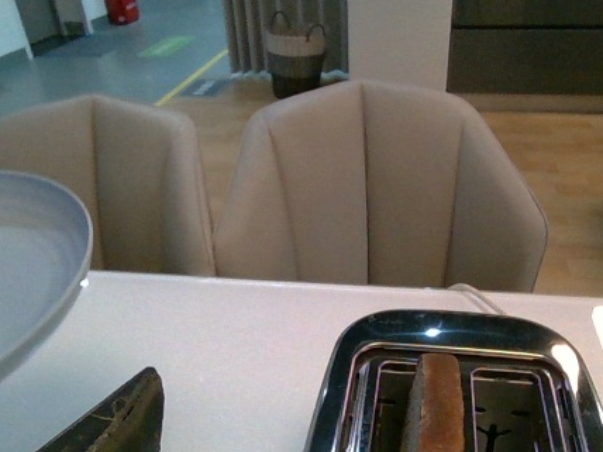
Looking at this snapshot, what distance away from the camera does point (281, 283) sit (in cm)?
73.5

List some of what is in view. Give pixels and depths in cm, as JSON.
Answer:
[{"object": "chrome-topped toaster", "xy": [347, 414], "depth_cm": 29.3}]

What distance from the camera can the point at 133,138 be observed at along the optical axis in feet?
2.847

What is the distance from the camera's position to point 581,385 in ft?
0.956

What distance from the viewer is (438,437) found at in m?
0.215

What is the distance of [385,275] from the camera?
920mm

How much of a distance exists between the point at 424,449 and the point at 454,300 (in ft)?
1.608

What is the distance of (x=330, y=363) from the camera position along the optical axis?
0.329 m

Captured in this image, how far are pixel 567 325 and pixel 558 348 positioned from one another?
342mm

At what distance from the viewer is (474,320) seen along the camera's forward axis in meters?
0.347

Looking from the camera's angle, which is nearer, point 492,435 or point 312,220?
point 492,435

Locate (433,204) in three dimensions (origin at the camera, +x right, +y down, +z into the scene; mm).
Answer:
(207, -33, 872)

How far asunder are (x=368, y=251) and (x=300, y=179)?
16.5 cm

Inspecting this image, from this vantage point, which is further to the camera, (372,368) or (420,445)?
(372,368)

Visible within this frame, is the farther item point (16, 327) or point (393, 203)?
point (393, 203)

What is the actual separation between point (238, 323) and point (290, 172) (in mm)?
282

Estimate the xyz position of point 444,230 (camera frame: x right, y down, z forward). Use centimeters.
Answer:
(22.7, 0.7, 87.7)

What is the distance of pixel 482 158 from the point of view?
0.835 m
